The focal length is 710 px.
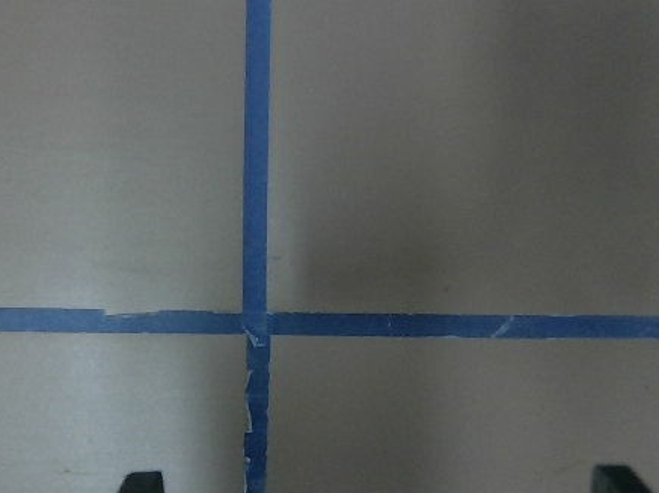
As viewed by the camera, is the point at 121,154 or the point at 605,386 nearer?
the point at 121,154

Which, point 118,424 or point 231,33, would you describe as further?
point 118,424

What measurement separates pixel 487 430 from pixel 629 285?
3.59 inches

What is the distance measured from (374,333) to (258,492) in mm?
90

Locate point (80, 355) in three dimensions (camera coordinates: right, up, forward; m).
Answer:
(-0.109, -0.048, 0.309)

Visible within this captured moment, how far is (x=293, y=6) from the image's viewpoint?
0.946 feet

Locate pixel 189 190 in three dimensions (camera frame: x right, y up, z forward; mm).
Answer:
(-60, 24, 300)

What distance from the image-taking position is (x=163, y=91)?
29.3 cm

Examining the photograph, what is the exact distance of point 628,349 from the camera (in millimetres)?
320

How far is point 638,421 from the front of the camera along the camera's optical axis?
327mm

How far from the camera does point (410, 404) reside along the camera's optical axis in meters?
0.321

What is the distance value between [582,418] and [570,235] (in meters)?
0.086

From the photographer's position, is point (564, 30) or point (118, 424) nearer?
point (564, 30)

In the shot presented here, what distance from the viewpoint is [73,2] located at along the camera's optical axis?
286 millimetres

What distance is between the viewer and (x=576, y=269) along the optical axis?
313 mm

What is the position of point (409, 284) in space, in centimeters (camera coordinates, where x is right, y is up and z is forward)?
(3.5, -1.7, 31.1)

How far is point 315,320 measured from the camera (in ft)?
1.021

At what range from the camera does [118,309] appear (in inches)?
12.10

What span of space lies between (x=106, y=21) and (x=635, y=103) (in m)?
0.225

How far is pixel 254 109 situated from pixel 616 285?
0.177 m

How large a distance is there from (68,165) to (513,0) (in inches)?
7.82
